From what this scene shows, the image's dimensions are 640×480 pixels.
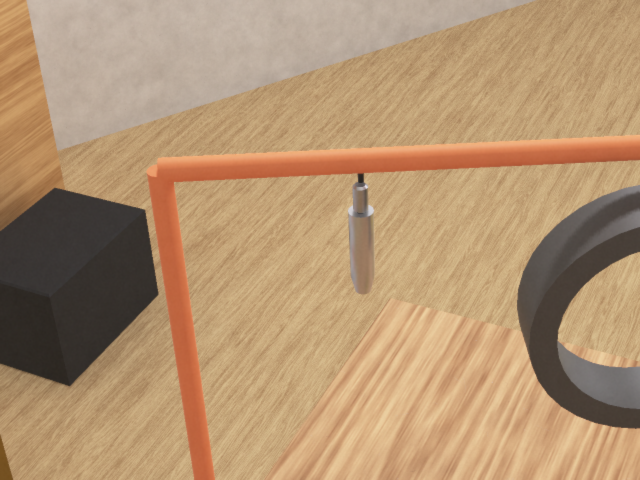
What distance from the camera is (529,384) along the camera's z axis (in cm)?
79.8

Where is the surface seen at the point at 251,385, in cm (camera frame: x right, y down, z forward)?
(-13.4, 28.5, 218.9)

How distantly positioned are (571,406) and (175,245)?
0.525ft

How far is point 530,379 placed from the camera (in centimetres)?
80.3

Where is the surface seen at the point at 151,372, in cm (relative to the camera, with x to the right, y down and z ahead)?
(-33.7, 26.5, 223.5)

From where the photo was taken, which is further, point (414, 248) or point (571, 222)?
point (414, 248)

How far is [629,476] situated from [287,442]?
137.7cm

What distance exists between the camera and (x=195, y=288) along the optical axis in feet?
8.07

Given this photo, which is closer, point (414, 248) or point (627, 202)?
point (627, 202)

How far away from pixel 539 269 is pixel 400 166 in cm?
6.4

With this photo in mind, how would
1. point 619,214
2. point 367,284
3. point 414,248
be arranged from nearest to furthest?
point 619,214 → point 367,284 → point 414,248

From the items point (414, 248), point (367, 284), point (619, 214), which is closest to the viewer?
point (619, 214)

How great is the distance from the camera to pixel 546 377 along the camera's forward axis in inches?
16.23

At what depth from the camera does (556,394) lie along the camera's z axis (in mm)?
417

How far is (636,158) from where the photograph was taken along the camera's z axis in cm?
38.4

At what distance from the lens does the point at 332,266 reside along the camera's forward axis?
2.51 metres

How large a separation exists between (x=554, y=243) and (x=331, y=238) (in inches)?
86.62

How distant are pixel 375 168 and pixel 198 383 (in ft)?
0.39

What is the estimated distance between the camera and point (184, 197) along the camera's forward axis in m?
2.78

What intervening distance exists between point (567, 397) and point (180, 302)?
0.489ft

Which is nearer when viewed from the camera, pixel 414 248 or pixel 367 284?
pixel 367 284

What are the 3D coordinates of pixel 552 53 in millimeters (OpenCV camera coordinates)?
(699, -561, 3357)

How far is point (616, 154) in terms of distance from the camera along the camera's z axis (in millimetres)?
383
